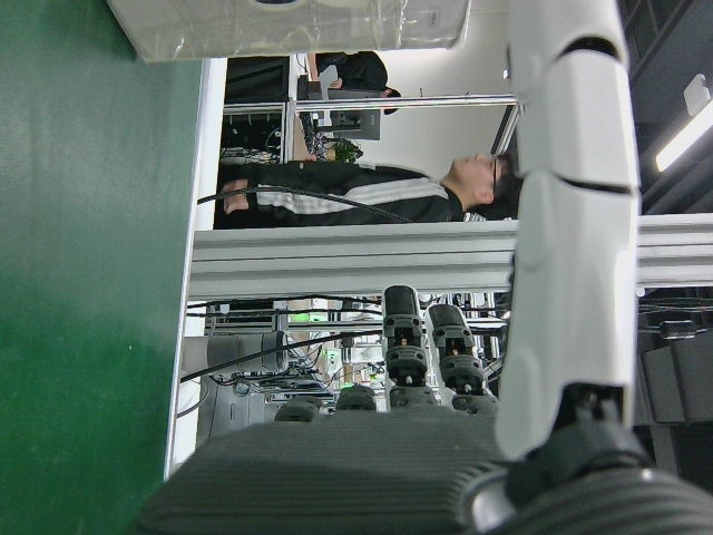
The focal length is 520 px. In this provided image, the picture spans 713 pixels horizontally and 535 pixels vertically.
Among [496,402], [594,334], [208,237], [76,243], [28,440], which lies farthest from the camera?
[208,237]

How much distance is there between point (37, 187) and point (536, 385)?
16.5cm

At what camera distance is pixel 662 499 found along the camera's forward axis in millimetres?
70

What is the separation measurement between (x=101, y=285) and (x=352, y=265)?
267 millimetres

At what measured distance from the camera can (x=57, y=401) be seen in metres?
0.179

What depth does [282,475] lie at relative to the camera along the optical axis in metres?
0.087

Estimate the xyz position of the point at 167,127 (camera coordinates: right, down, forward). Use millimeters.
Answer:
(-104, -78, 281)

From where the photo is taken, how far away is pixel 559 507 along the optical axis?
7.3 centimetres

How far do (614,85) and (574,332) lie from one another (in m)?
0.039

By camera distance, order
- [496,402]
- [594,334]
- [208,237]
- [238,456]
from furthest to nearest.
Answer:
[208,237] > [496,402] > [238,456] > [594,334]

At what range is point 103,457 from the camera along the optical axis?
21.1 centimetres

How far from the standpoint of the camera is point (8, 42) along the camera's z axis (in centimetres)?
15.2

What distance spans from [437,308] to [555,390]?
0.187m

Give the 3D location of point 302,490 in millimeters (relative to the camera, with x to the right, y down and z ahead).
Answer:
(-9, 35, 83)

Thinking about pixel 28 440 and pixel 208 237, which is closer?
pixel 28 440

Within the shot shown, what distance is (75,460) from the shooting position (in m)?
0.191

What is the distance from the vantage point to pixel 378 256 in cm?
45.9

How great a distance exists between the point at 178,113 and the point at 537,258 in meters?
0.271

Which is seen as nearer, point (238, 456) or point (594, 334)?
point (594, 334)

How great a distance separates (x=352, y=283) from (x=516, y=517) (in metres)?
0.383

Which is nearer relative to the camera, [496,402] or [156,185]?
[496,402]

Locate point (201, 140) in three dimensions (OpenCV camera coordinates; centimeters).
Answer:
(-10.4, -8.6, 34.1)

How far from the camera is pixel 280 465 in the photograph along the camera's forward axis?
0.090 meters
